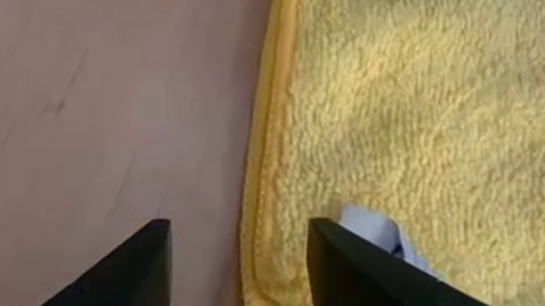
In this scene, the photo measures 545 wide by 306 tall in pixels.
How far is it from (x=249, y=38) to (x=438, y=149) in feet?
0.202

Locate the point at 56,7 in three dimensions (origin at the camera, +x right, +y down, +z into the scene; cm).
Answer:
(-5.6, -3.8, 12.4)

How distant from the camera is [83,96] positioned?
118mm

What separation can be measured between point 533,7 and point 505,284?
97mm

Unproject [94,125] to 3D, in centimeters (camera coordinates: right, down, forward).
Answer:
(-4.3, -0.7, 11.7)

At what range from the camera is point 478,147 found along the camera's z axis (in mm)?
155

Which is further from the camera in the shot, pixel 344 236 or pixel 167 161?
pixel 167 161

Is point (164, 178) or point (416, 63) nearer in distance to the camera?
point (164, 178)

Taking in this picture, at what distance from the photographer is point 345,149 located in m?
0.140

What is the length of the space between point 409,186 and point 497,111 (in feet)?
0.140

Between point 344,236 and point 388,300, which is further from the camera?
point 344,236

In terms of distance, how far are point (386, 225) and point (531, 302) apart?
0.157 ft

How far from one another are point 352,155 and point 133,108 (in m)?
0.059

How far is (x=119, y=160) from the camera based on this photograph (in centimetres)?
11.6

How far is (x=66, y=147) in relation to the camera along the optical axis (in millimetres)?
112

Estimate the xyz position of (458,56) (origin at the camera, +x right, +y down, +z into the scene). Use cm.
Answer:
(5.6, -2.9, 16.5)

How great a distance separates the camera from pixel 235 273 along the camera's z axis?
0.119 m

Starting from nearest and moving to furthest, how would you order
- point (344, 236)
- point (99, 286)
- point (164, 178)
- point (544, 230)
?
point (99, 286)
point (344, 236)
point (164, 178)
point (544, 230)

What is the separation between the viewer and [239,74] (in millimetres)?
137

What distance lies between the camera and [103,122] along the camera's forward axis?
0.386 ft

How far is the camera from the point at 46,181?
0.354 ft

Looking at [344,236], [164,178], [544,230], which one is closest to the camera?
[344,236]

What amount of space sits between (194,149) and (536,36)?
0.407ft
